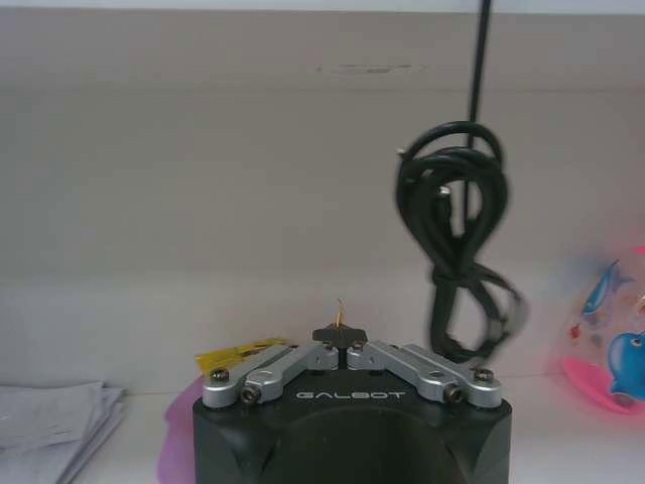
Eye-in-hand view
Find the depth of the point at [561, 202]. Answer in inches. approximately 16.6 in
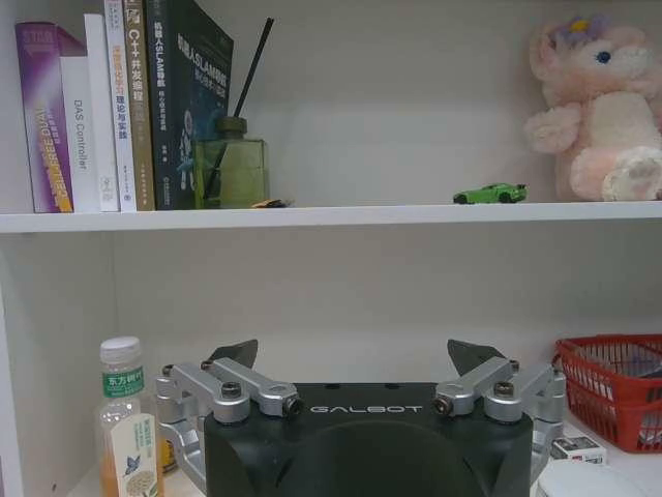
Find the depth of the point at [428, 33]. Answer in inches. approximately 25.0 in
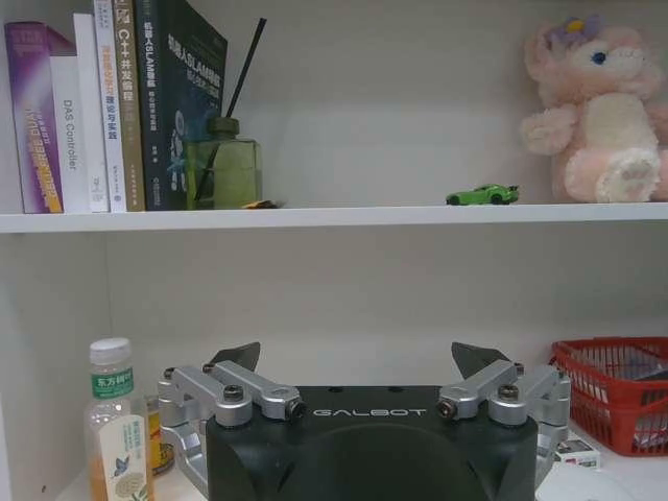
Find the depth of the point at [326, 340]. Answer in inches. approximately 26.8 in
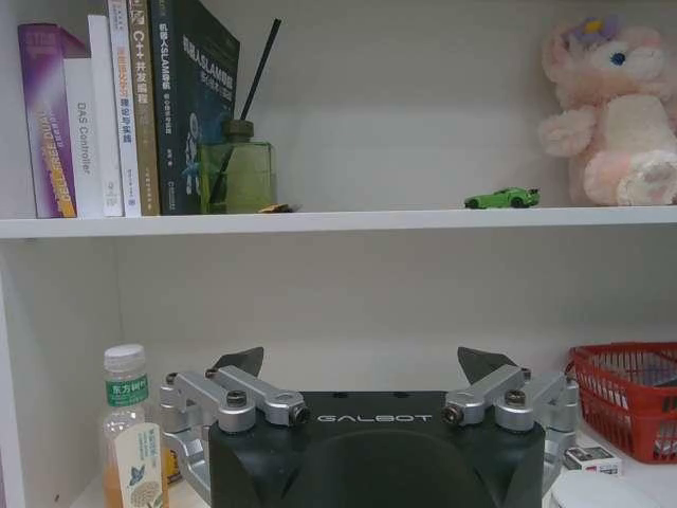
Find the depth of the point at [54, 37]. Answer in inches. approximately 17.2 in
